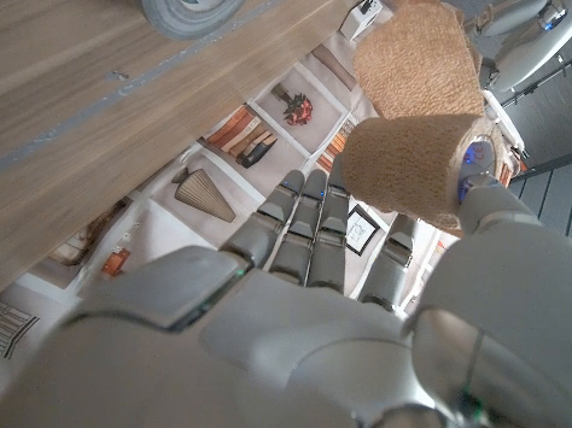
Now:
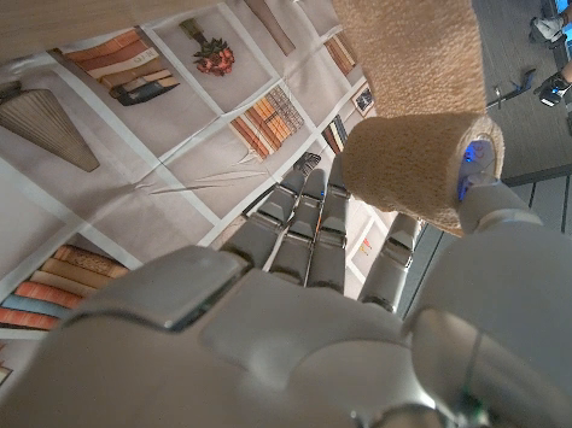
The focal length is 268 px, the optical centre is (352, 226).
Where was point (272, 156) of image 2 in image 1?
hidden
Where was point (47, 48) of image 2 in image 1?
[196, 138]
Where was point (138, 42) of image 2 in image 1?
[246, 115]
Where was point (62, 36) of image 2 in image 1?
[205, 128]
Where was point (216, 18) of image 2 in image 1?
[295, 77]
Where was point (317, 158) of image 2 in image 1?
hidden
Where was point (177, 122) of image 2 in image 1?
[280, 171]
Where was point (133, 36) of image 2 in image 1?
[243, 111]
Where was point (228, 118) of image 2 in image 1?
[314, 158]
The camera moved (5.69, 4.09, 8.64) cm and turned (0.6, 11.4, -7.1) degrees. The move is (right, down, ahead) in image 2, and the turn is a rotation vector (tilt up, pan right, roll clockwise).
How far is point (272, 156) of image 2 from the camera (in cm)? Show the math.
In image 1: hidden, so can't triangulate
Depth ≈ 65.3 cm
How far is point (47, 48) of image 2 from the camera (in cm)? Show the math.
In image 1: (196, 138)
Lens distortion: small, but non-square pixels can throw off triangulation
Depth ≈ 41.9 cm
